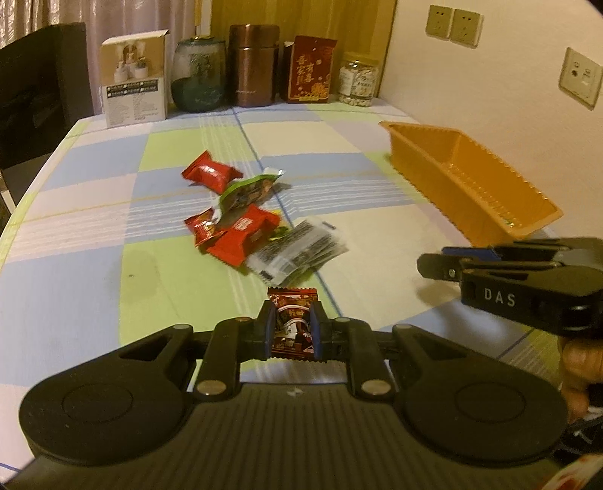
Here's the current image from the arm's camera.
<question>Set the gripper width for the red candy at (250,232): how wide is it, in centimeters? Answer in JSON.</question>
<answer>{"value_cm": 3.1}</answer>
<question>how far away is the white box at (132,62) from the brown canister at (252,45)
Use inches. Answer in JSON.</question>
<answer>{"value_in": 9.7}</answer>
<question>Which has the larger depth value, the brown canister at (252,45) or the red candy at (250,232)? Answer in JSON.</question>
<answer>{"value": "brown canister"}</answer>
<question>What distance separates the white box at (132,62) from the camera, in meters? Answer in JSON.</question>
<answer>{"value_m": 0.388}</answer>
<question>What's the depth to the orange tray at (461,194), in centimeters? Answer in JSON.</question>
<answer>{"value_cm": 28.2}</answer>
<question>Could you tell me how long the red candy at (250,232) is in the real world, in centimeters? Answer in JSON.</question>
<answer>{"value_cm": 6.3}</answer>
